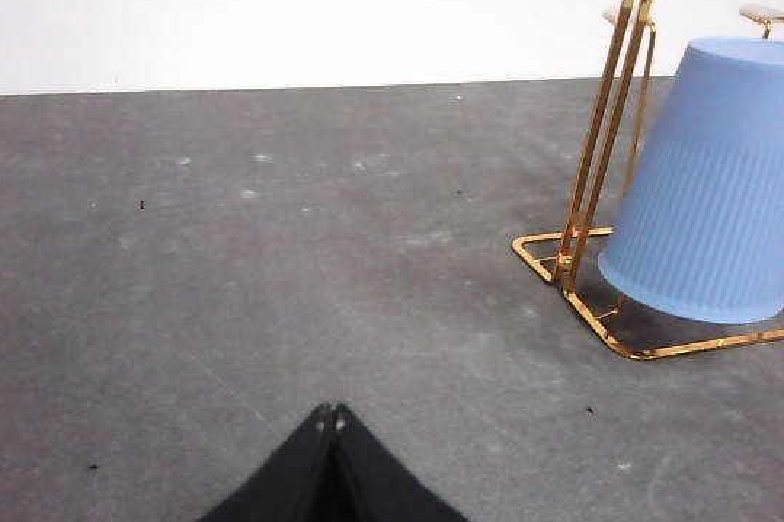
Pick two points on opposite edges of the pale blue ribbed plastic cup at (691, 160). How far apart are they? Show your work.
Physical span: about 12.0 cm
Edges: (691, 41), (691, 317)
Span in pixels = 317 - 41 = 276 px
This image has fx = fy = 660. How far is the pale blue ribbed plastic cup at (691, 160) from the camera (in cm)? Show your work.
Distance from the camera = focal length * physical span / span in pixels = 660 * 12.0 / 276 = 28.7 cm
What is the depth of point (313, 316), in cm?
37.3
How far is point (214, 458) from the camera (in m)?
0.28
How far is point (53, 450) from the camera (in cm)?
28.6
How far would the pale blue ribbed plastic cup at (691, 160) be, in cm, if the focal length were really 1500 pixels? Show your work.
Distance from the camera = focal length * physical span / span in pixels = 1500 * 12.0 / 276 = 65.2 cm
